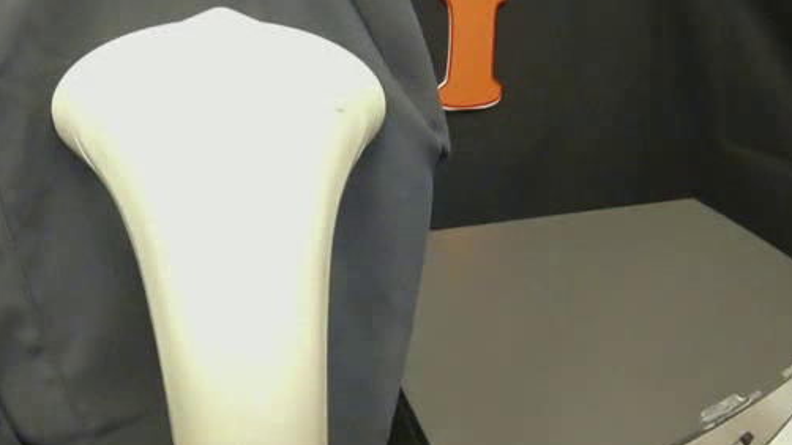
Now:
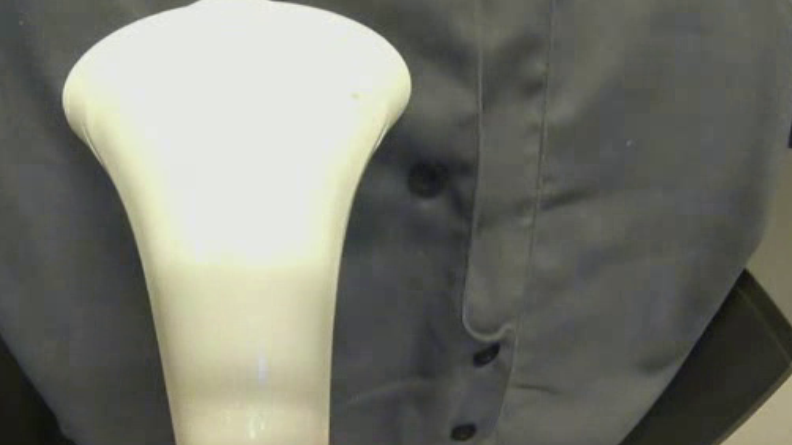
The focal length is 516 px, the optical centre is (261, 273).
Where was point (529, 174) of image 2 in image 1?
[45, 408]
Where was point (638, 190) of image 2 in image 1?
hidden
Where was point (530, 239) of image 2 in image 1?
out of view
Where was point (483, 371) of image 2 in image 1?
out of view
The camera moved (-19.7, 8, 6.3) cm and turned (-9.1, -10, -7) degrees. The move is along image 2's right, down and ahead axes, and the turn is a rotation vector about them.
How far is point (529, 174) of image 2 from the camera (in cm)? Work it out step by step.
In image 1: (45, 408)
Lens distortion: too large to triangulate
Estimated depth: about 21.0 cm
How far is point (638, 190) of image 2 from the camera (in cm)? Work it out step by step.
In image 1: hidden, so can't triangulate
Estimated depth: about 21.1 cm
